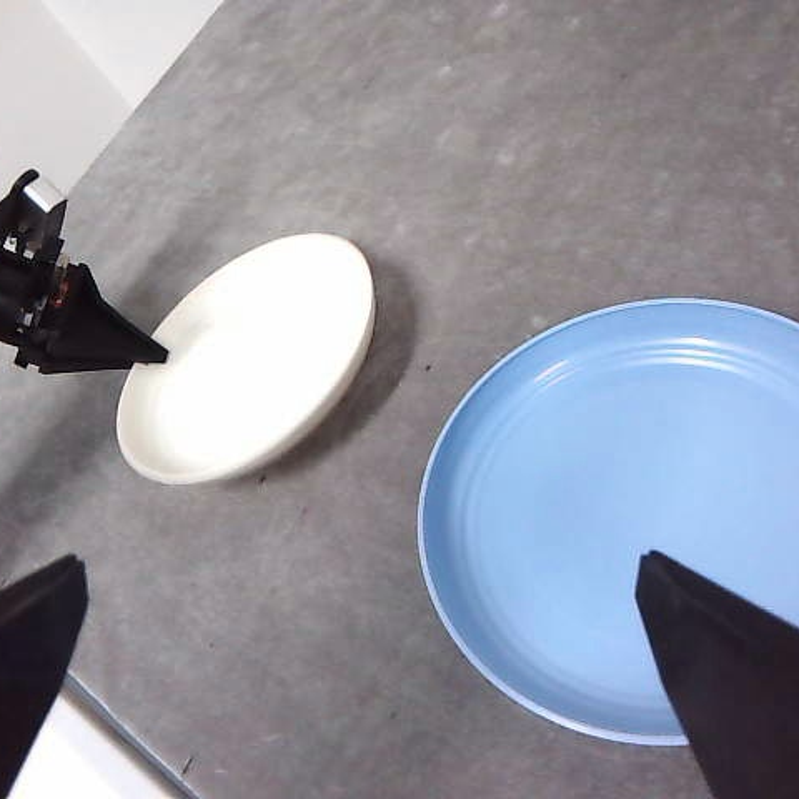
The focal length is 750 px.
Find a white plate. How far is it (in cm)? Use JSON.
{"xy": [268, 340], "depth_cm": 50.6}
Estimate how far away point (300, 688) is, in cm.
37.1
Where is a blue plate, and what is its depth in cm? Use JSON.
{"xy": [704, 431], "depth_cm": 33.7}
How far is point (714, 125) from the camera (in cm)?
43.2
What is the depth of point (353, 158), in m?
0.587
